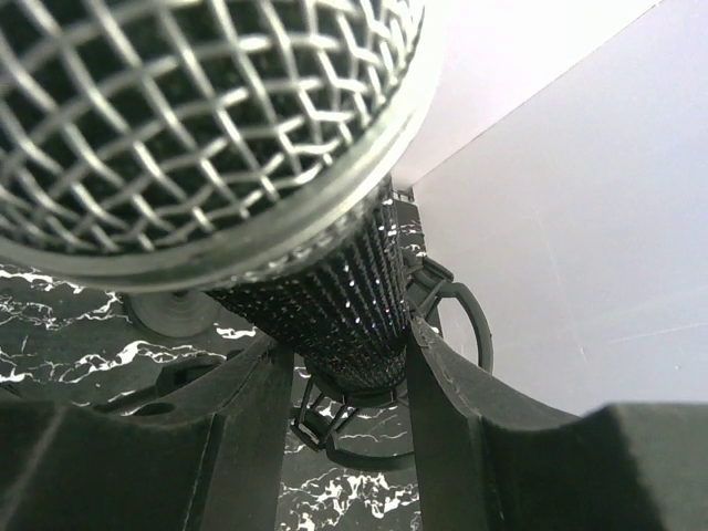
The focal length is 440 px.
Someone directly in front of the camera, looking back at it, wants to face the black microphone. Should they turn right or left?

right

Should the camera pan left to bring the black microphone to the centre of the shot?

yes

